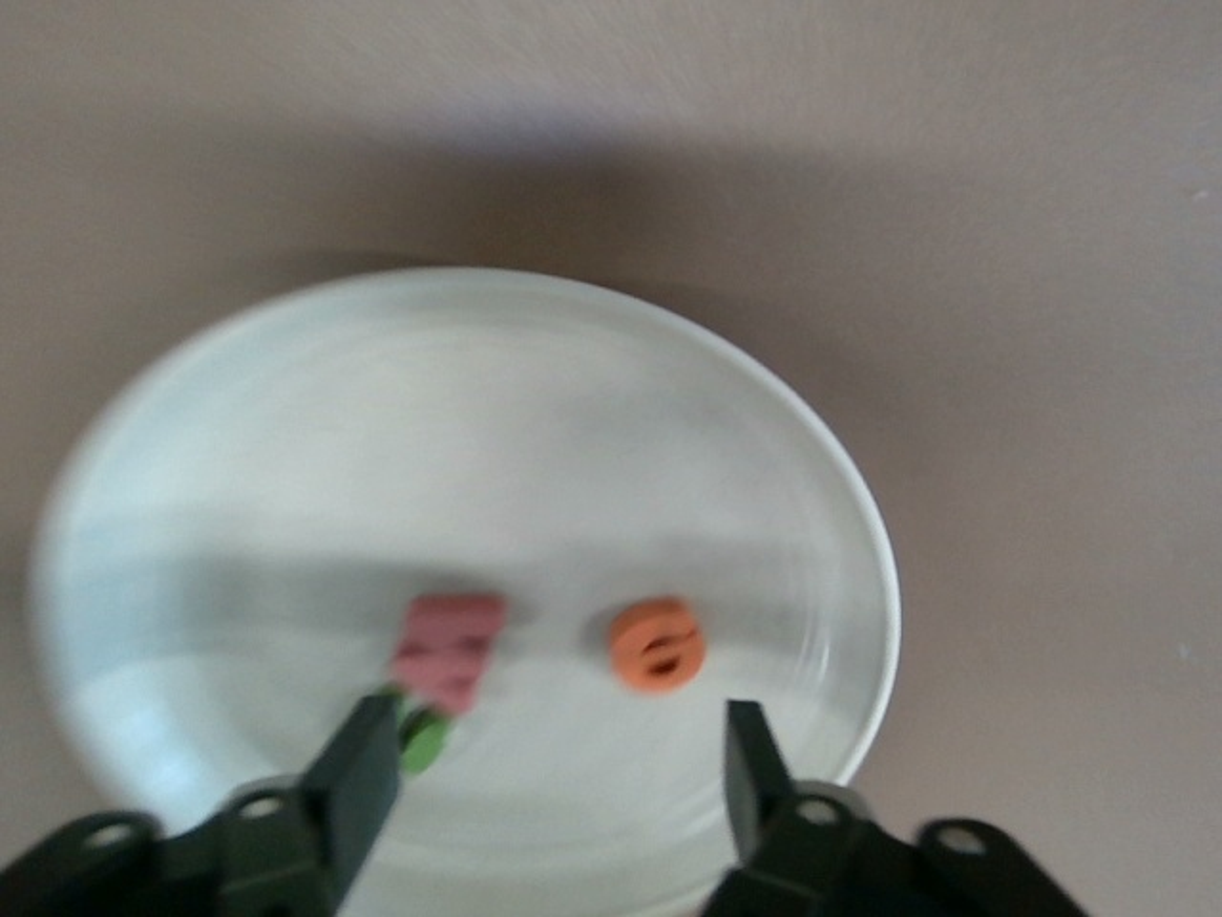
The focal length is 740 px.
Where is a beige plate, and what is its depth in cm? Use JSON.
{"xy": [230, 440], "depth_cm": 16.5}
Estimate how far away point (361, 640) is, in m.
0.20
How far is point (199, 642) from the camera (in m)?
0.19
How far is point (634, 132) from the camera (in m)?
0.15
